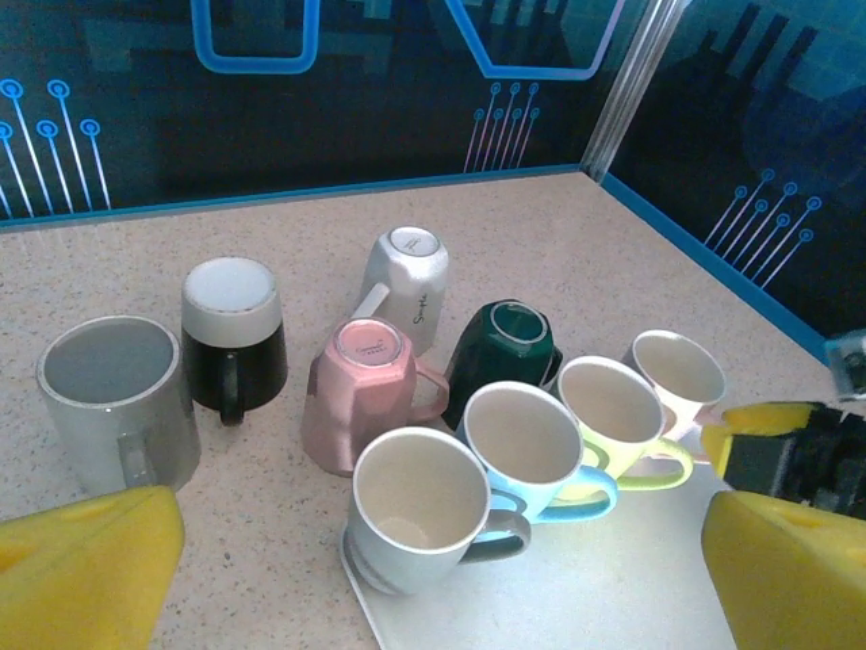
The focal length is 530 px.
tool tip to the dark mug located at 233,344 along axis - 26.9 centimetres
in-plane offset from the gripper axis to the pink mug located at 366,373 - Left by 5.0 centimetres, down by 11.5 centimetres
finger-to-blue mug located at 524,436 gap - 29.5 centimetres
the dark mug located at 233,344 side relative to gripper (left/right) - Left
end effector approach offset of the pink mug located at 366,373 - 22.9 centimetres
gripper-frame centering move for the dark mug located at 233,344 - Left by 15.4 centimetres, down by 11.7 centimetres
